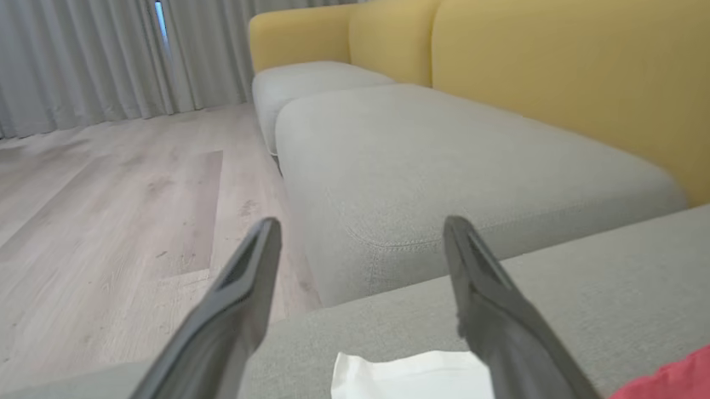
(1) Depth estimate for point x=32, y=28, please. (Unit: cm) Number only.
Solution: 290.3
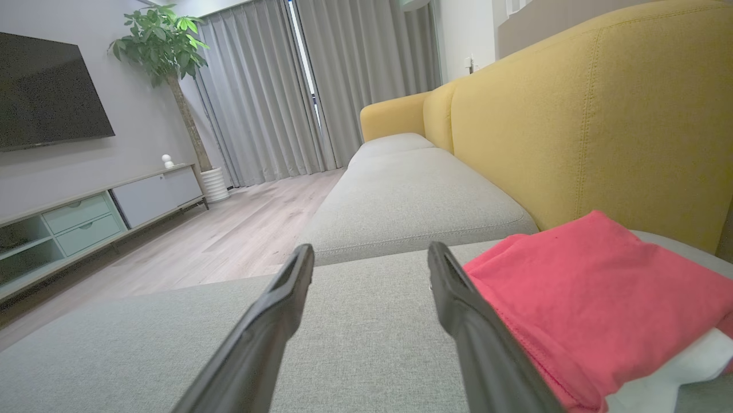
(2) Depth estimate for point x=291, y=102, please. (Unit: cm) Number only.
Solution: 351.0
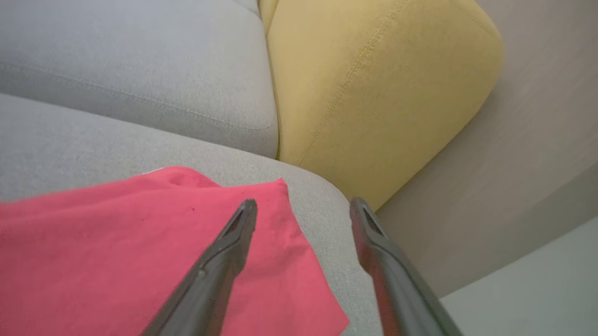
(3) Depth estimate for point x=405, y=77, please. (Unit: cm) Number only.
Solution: 35.7
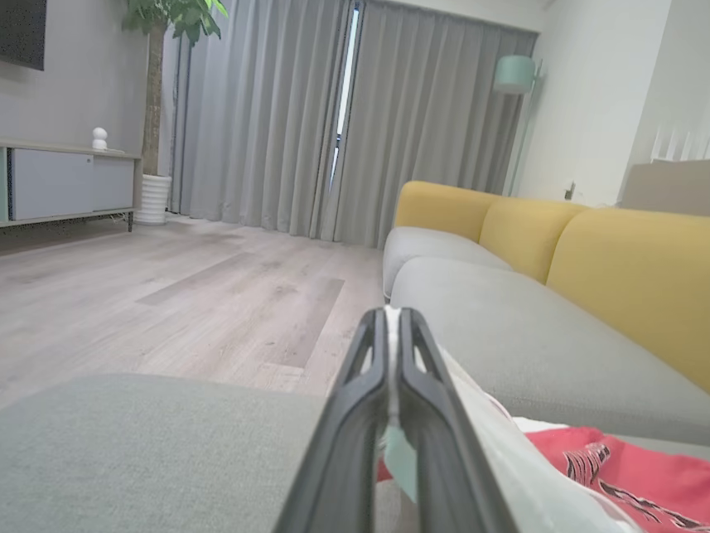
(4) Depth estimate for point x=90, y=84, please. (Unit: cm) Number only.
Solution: 268.1
